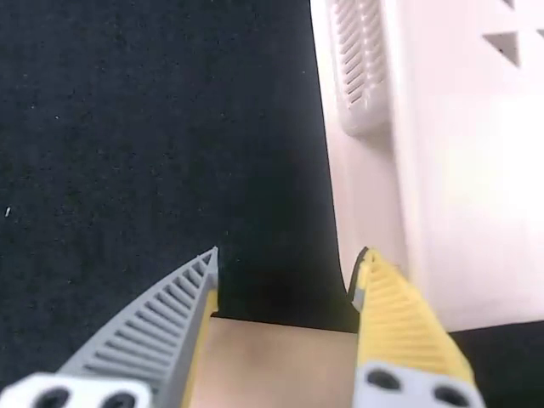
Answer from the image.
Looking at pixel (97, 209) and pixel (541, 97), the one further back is pixel (97, 209).
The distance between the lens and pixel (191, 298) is eleven centimetres.
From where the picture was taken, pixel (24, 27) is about seventeen centimetres away.
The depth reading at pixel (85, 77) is seventeen centimetres.
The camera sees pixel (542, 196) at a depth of eleven centimetres.
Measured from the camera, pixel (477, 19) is twelve centimetres away.
